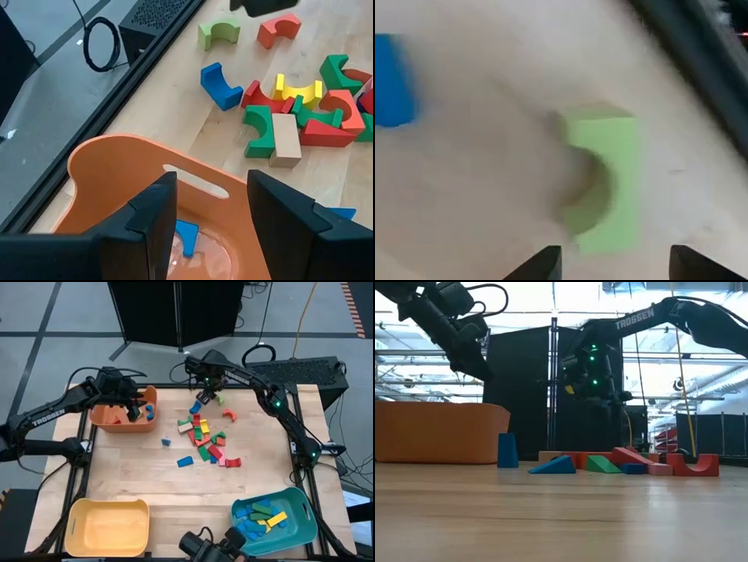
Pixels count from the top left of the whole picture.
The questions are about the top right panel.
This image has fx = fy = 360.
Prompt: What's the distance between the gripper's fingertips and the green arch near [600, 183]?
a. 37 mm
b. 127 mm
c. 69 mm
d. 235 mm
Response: c.

